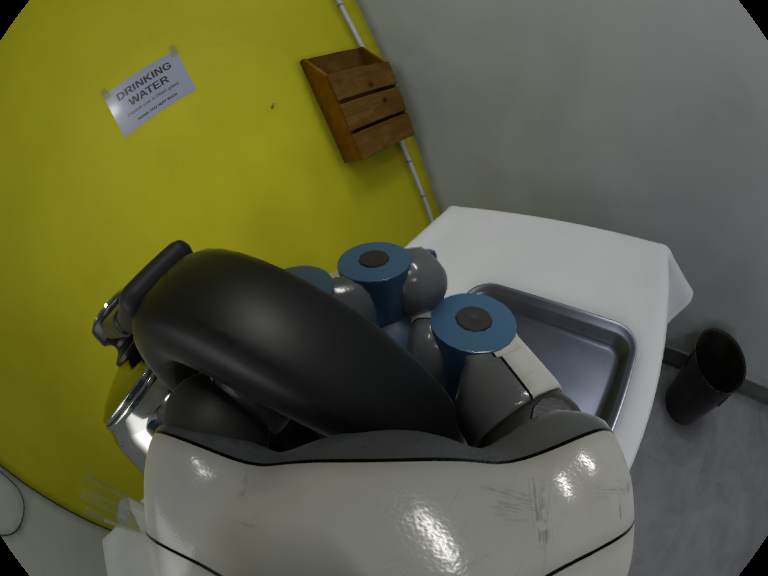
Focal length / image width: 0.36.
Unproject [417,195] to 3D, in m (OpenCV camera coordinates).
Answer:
(0.136, -0.376, 1.072)

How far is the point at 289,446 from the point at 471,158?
1.011m

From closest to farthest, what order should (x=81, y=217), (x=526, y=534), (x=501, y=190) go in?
(x=526, y=534), (x=81, y=217), (x=501, y=190)

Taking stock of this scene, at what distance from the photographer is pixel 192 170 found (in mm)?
533

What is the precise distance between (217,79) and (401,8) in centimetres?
61.6

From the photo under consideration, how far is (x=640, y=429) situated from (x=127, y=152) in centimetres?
100.9

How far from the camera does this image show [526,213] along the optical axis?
86.4cm

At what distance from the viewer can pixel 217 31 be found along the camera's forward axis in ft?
1.354

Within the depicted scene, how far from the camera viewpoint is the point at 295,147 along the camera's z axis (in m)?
0.700

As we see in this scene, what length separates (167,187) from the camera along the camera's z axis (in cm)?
50.2

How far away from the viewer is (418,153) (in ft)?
3.327

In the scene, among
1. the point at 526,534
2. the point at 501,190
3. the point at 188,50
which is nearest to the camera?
the point at 526,534

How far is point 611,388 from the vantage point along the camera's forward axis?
200 mm

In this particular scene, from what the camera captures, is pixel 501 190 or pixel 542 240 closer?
pixel 542 240

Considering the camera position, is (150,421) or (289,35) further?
(289,35)

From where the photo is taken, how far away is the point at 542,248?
393mm

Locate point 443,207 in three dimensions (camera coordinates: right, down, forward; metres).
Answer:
(0.260, -0.352, 1.150)

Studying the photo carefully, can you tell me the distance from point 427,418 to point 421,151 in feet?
3.687

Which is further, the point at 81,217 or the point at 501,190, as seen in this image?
the point at 501,190

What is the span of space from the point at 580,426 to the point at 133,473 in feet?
3.970

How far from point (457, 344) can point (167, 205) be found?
2.451 ft

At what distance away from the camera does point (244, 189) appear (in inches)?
25.32

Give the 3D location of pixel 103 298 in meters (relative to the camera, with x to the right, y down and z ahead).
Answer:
(-0.714, 0.027, 0.439)
